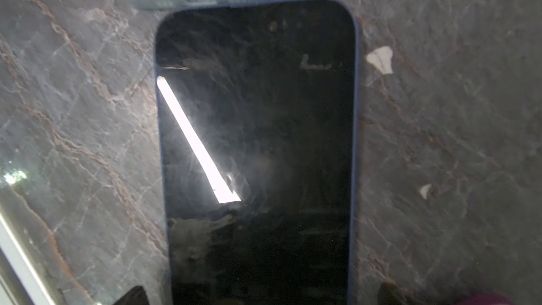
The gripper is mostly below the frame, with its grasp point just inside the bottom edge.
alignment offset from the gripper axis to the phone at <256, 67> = left 0.0 centimetres, up 7.9 centimetres
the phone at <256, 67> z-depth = 8.4 centimetres
